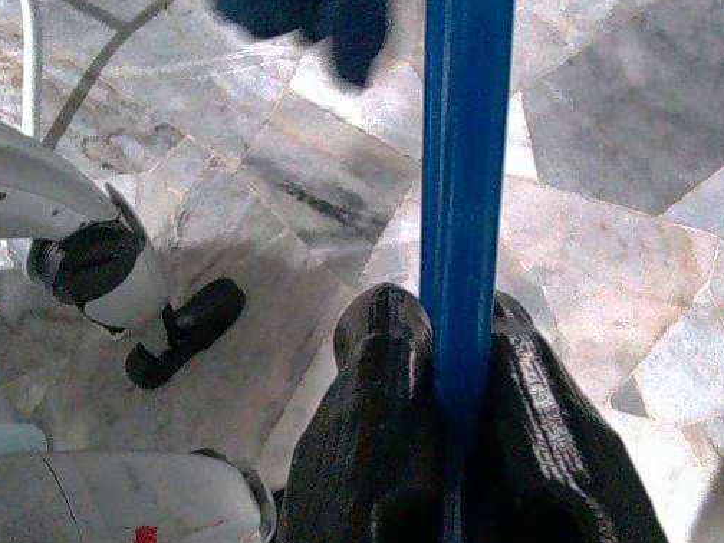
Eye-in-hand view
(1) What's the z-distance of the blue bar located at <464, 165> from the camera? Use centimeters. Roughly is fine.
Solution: 7 centimeters.
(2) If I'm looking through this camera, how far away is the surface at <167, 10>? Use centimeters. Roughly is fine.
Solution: 102 centimeters.
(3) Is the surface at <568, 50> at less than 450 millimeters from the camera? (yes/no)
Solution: No.
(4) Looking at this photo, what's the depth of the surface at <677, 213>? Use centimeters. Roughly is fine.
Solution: 85 centimeters.
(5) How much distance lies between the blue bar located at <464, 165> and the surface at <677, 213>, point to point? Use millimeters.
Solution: 908 millimeters.
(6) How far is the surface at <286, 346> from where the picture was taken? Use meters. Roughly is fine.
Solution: 0.80 meters.
